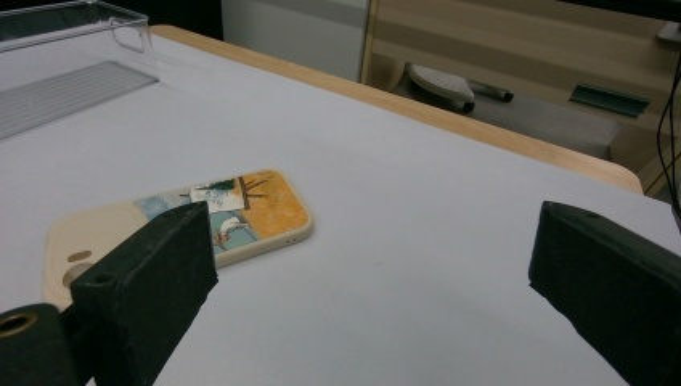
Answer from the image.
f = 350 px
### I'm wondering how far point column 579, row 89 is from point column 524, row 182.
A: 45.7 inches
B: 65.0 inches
A: 45.7 inches

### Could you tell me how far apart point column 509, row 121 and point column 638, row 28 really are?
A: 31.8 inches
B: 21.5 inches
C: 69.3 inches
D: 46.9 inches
A: 31.8 inches

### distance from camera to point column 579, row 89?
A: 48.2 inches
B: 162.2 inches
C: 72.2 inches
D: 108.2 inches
A: 48.2 inches

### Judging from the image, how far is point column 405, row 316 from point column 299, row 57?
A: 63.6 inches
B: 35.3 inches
A: 63.6 inches

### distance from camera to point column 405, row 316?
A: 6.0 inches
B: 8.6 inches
B: 8.6 inches

